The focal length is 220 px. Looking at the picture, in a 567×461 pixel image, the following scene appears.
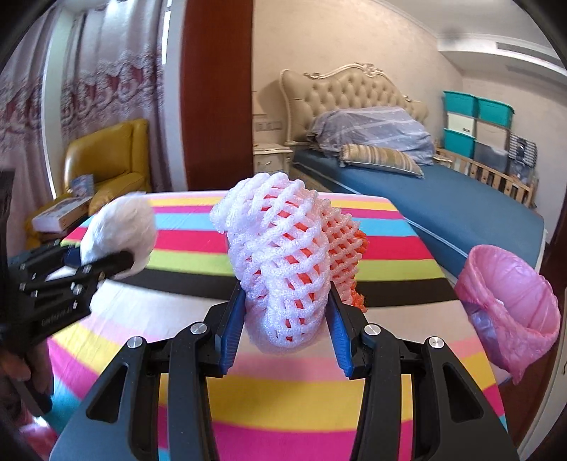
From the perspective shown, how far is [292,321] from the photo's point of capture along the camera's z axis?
0.094 m

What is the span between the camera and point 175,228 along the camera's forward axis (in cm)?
36.7

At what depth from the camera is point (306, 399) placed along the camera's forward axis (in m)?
0.136

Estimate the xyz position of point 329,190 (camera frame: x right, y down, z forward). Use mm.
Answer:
(299, -297, 1434)

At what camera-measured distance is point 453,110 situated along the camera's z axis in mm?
2108

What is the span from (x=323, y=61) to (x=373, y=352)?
239.0 cm

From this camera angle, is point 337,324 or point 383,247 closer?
point 337,324

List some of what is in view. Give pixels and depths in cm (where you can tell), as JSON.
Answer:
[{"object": "white bag", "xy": [120, 230], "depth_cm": 12.7}, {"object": "pink bag", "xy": [510, 308]}, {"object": "bench", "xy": [191, 244], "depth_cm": 32.2}, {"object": "yellow armchair", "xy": [106, 159], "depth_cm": 109.5}, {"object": "foam fruit net", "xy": [283, 262]}]

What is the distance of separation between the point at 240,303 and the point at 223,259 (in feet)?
0.656

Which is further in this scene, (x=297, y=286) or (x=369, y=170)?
(x=369, y=170)

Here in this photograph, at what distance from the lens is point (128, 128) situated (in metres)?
1.151

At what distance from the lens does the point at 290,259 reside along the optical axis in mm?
90

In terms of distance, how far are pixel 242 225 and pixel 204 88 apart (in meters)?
0.773

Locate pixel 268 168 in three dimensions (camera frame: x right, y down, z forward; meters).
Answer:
(-0.133, -0.525, 1.674)

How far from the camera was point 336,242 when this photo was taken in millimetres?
125

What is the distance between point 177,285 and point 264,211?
0.210 m

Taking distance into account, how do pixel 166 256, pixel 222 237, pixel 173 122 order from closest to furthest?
1. pixel 166 256
2. pixel 222 237
3. pixel 173 122

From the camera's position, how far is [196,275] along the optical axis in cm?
26.2
